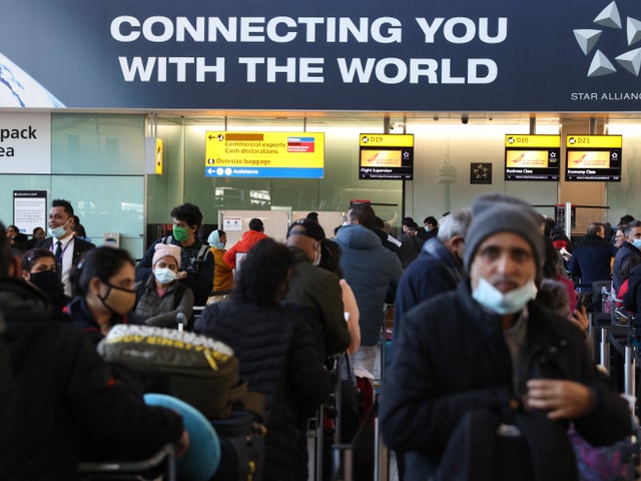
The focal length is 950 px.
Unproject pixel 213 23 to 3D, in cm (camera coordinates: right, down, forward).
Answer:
(-206, -419, 1839)

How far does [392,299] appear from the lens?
1047cm

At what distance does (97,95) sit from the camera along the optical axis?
18499 millimetres

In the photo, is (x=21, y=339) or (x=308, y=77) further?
(x=308, y=77)

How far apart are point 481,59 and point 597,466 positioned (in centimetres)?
1545

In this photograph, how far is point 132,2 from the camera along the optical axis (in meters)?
18.5

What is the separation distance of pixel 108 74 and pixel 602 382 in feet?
54.7

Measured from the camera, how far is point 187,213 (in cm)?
867

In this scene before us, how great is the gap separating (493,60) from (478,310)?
15784 mm

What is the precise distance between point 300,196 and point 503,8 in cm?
569

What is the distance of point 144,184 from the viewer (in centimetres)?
1894

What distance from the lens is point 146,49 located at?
728 inches

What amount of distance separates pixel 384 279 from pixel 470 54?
1051cm

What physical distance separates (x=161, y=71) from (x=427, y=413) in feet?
54.4

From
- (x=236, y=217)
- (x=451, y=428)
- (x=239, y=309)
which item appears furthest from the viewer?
(x=236, y=217)

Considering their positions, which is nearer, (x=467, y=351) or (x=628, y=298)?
(x=467, y=351)

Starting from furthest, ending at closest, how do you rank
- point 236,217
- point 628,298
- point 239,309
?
point 236,217 > point 628,298 > point 239,309

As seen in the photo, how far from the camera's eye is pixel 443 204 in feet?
66.4

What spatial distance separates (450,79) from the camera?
18.0 metres

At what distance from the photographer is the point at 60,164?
62.7 feet

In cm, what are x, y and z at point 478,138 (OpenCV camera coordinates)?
(336, -216, 2016)

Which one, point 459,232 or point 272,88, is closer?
point 459,232

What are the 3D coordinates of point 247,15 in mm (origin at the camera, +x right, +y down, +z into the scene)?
(-1399, -4335, 18333)
